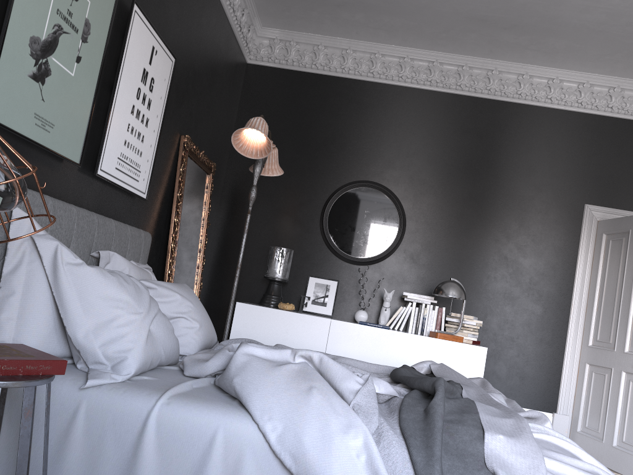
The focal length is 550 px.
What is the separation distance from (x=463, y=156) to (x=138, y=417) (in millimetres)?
4792

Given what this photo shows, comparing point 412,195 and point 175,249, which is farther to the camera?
point 412,195

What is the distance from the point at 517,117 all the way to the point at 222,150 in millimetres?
3202

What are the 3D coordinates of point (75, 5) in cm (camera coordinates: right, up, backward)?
(-118, 118, -268)

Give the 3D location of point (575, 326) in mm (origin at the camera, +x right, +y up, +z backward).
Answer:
(2682, -811, -5669)

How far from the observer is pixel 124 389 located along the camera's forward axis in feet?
6.88

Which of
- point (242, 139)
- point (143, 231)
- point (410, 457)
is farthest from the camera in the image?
point (242, 139)

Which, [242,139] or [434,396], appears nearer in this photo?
[434,396]

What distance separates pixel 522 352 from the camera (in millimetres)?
5685

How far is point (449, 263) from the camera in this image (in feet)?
19.1

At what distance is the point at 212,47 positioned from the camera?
4935mm

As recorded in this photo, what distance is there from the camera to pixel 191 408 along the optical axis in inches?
80.5

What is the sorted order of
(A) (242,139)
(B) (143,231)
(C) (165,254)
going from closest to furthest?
(B) (143,231) < (A) (242,139) < (C) (165,254)

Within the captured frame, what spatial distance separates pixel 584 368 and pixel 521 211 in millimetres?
1717

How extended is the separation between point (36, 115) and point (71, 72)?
0.35 m

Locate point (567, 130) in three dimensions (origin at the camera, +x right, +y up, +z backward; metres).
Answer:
(2.70, 1.27, -5.90)

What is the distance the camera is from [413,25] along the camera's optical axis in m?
5.50

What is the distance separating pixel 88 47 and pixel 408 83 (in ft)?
12.9

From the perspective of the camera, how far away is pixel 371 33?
5.81m

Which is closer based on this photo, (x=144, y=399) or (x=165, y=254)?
(x=144, y=399)

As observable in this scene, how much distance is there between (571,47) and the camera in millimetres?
5377

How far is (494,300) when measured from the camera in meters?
5.76

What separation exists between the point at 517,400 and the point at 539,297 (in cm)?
109
